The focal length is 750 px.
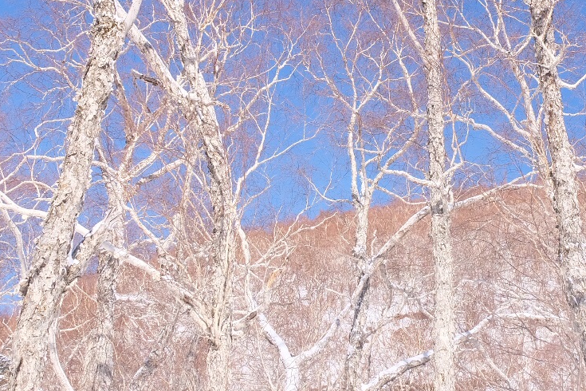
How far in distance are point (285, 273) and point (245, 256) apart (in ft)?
19.5

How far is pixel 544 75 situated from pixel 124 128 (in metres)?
7.33

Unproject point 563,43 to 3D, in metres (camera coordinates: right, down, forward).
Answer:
(4.14, -2.32, 10.95)

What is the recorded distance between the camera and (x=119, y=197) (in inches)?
387

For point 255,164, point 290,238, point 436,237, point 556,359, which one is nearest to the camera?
point 436,237

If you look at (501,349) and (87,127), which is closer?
(87,127)

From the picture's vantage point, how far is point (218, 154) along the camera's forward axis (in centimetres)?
858

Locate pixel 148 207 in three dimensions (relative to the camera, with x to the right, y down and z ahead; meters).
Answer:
(-2.15, 0.16, 12.25)

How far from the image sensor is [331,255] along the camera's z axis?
18249mm

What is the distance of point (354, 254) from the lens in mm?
12617

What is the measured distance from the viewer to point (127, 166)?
38.4ft

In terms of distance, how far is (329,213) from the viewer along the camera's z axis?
45.9 ft

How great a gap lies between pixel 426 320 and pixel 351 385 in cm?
495

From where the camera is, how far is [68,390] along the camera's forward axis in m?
10.4

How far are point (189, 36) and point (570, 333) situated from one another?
307 inches

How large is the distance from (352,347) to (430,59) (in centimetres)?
513

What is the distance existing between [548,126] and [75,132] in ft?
14.8

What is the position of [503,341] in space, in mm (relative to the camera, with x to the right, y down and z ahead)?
(4676, 3230, 16526)

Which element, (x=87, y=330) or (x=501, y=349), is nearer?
(x=501, y=349)

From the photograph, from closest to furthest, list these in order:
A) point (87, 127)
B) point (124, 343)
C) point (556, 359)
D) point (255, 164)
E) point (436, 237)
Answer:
point (87, 127), point (436, 237), point (255, 164), point (556, 359), point (124, 343)

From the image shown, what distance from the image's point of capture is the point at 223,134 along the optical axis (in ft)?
33.8

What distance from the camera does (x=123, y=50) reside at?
5.97 meters

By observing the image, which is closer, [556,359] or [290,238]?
[290,238]
